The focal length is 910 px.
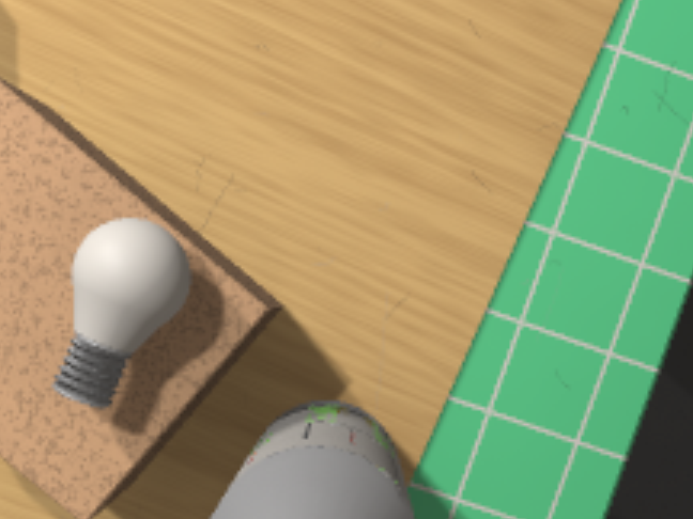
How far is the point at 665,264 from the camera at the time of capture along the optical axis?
0.33 meters

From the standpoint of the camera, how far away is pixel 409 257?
0.33 metres

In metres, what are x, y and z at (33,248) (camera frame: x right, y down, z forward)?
(-0.090, -0.003, 0.270)

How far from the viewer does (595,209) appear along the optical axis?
1.082 ft

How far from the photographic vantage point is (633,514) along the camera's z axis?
44.01 inches

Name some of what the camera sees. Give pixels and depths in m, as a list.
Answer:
- box (4, 296): 0.269 m
- bulb (120, 302): 0.239 m

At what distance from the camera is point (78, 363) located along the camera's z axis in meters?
0.25

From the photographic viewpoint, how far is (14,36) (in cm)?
33.2

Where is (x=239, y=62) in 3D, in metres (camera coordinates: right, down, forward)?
(-0.037, -0.069, 0.331)

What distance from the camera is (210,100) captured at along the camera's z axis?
33.1 cm

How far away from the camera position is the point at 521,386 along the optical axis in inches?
12.91
